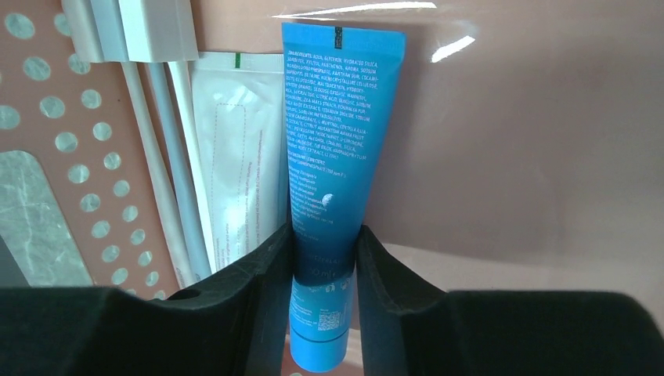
Which of these two is further from the camera: the spot at x=222, y=137, the spot at x=356, y=26?
(a) the spot at x=222, y=137
(b) the spot at x=356, y=26
(a) the spot at x=222, y=137
please estimate depth for the spot at x=48, y=128
(a) 450 millimetres
(b) 246 millimetres
(c) 135 millimetres
(c) 135 millimetres
Can you tell how far the spot at x=207, y=327 is from the camera?
(a) 75 millimetres
(b) 31 millimetres
(c) 20 millimetres
(d) 48 millimetres
(d) 48 millimetres
Give me the depth of the spot at x=36, y=34.
(a) 72 millimetres
(b) 125 millimetres
(b) 125 millimetres
Going by depth from the camera, is the spot at x=120, y=121 the nearer one relative to the spot at x=644, y=291?
(a) No
(b) Yes
(a) No
What's the distance between the spot at x=207, y=327 and the spot at x=48, y=128?
(a) 240 millimetres
(b) 420 millimetres
(c) 137 millimetres
(c) 137 millimetres
